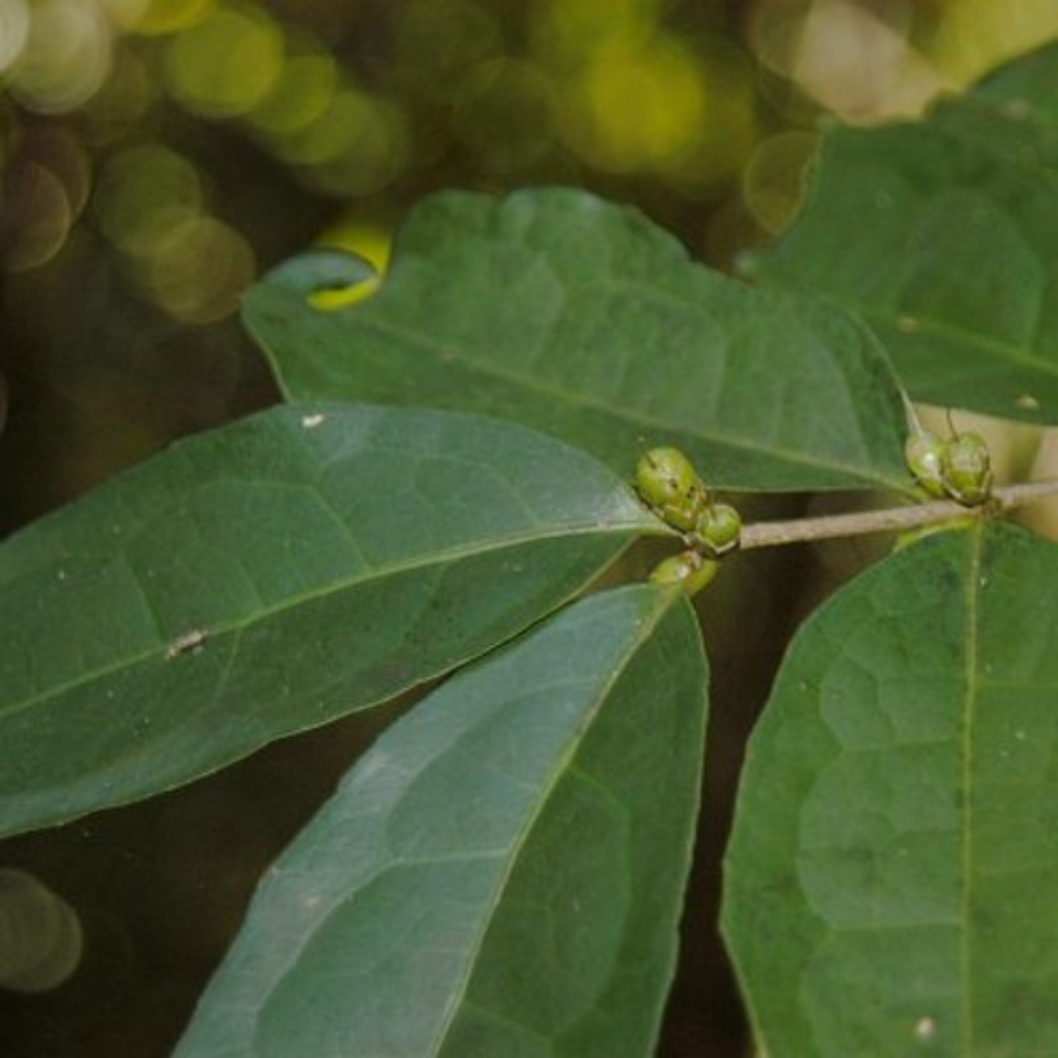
**If I'm looking through this camera, how far away is the cluster of green buds at 686,517, in mm?**
235mm

**I want to know how far the green fruit at 671,487 is from the camera. Use mm.**
235mm

**How much distance lies between the green fruit at 671,487 and the cluster of green buds at 686,517, point to point, in mm?**
3mm

**How much distance lies between the surface at 974,595 and the surface at 464,889, point to point, in mm?**
54mm

**What's the camera's distance to the surface at 974,595, in mm?**
225mm

